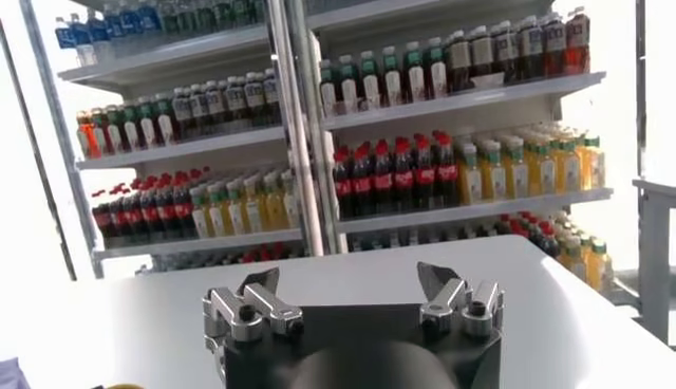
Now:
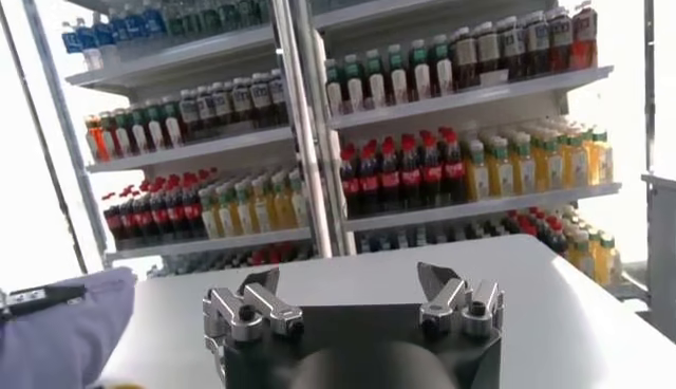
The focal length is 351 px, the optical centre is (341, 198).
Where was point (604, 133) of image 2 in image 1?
[597, 138]
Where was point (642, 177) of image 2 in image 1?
[634, 182]
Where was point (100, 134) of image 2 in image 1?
[92, 131]
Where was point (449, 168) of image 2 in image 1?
[442, 171]
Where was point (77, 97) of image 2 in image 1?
[69, 93]
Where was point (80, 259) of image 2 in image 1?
[67, 258]
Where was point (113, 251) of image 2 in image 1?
[102, 249]
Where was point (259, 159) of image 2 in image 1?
[252, 159]
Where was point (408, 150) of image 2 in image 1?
[401, 152]
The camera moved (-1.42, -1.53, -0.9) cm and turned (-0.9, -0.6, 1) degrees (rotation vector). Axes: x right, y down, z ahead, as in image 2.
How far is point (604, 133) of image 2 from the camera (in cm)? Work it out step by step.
Same point in image 1: (597, 138)
Lens distortion: small
Corrected for the turn = (597, 138) rotated by (0.9, 0.6, -1) degrees = (602, 127)
Shift in y = 127 - 133 = -6 px, too small to triangulate
Estimated depth: about 105.4 cm
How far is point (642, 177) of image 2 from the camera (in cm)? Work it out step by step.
Same point in image 1: (634, 182)
Lens distortion: small
Corrected for the turn = (634, 182) rotated by (0.9, 0.6, -1) degrees = (640, 171)
Shift in y = 171 - 177 = -6 px, too small to triangulate
Estimated depth: about 91.7 cm
